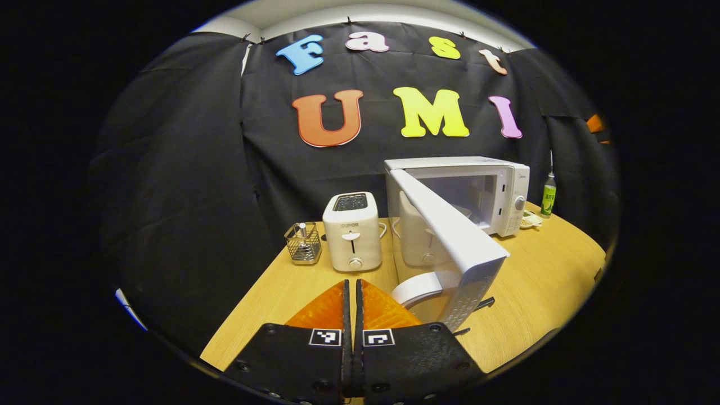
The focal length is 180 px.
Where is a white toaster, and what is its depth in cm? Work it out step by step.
Position in the image: (353, 230)
Edges: (325, 236), (380, 229)
Span in the image = sqrt((380 - 325)^2 + (236 - 229)^2) = 55 px
Real span: about 11.1 cm
Distance from the camera = focal length * real span / span in the image = 180 * 11.1 / 55 = 36.3 cm
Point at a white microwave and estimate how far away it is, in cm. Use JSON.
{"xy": [506, 185], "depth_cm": 34.7}
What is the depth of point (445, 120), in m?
0.629
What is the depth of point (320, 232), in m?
0.580
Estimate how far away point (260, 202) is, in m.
0.674
